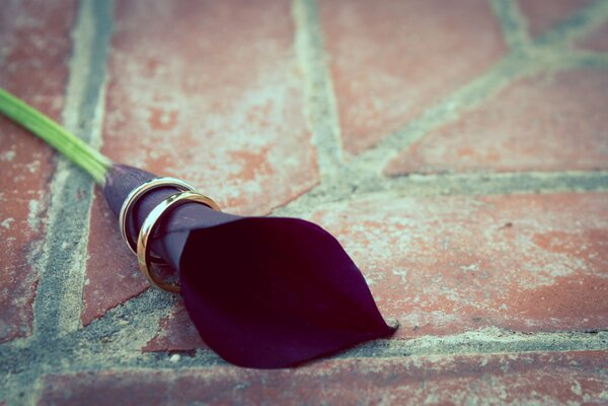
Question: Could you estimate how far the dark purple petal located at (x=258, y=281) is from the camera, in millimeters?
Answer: roughly 217 millimeters

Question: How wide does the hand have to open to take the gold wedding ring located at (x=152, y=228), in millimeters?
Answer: roughly 19 millimeters

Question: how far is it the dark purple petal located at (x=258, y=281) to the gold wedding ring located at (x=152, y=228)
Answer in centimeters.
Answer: roughly 2.5 centimeters

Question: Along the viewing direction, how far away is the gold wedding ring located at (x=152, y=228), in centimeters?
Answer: roughly 21.6 centimeters

